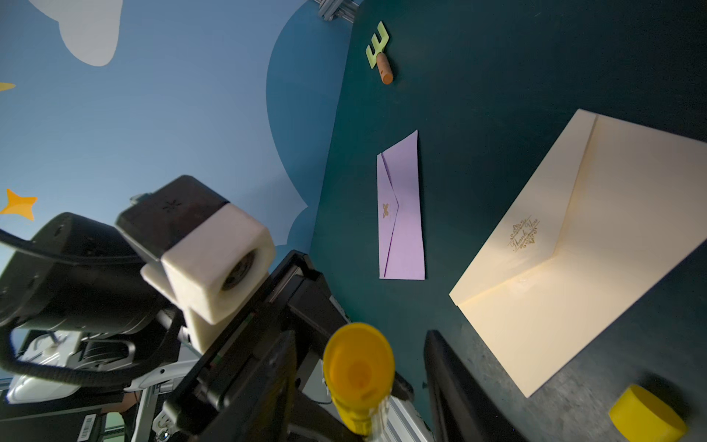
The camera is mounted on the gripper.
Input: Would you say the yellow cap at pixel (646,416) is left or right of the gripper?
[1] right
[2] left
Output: [1]
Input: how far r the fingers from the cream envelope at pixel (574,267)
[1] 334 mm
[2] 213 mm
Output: [2]
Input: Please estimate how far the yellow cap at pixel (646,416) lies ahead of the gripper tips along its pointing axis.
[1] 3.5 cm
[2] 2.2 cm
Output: [2]
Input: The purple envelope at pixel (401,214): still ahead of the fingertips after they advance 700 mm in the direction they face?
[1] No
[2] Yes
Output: [1]
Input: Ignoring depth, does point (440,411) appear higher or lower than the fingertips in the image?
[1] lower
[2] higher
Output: [1]
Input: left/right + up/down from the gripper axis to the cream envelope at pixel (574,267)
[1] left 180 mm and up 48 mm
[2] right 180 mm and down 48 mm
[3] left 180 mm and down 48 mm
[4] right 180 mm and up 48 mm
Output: [2]
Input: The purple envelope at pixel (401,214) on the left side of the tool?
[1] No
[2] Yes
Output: [1]
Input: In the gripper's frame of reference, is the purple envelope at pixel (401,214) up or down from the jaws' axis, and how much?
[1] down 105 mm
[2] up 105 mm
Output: [1]
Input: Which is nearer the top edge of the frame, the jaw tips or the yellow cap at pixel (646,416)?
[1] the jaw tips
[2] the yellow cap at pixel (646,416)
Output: [1]
